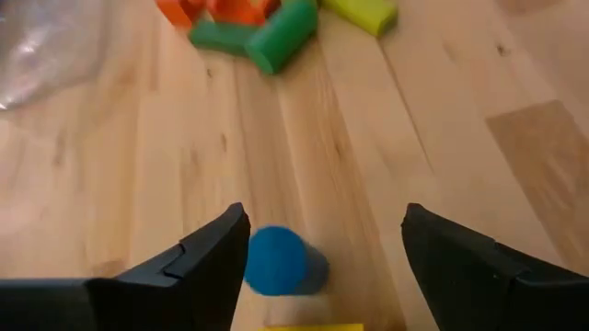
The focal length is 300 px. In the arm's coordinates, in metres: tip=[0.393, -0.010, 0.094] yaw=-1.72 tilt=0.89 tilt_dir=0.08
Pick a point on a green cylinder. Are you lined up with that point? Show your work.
Green cylinder: at (274, 42)
Spot straight below the gripper: (352, 264)
Gap right in the image ≈ -0.040 m
Gap up in the image ≈ 0.161 m
Image right, in the arm's axes = (cos(yaw), sin(yaw)) = (cos(-1.72), sin(-1.72)) = (-0.149, -0.989)
Image up, in the arm's axes = (-sin(yaw), cos(yaw)) = (0.989, -0.149)
Move = gap right × image right + gap up × image up = -0.040 × (-0.149, -0.989) + 0.161 × (0.989, -0.149) = (0.165, 0.016) m
Goal = tip + move = (0.393, -0.010) + (0.165, 0.016) = (0.558, 0.006) m
Length of the move = √(0.165² + 0.016²) = 0.166 m
Lined up (within 0.02 m)? 0.166 ≥ 0.02, so no
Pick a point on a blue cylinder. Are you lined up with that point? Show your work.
Blue cylinder: at (287, 268)
Spot straight below the gripper: (352, 264)
Gap right in the image ≈ -0.023 m
Gap up in the image ≈ -0.011 m
Image right, in the arm's axes = (cos(yaw), sin(yaw)) = (cos(-1.72), sin(-1.72)) = (-0.149, -0.989)
Image up, in the arm's axes = (-sin(yaw), cos(yaw)) = (0.989, -0.149)
Move = gap right × image right + gap up × image up = -0.023 × (-0.149, -0.989) + (-0.011) × (0.989, -0.149) = (-0.007, 0.024) m
Goal = tip + move = (0.393, -0.010) + (-0.007, 0.024) = (0.386, 0.014) m
Length of the move = √((-0.007)² + 0.024²) = 0.025 m
Lined up (within 0.02 m)? 0.025 ≥ 0.02, so no
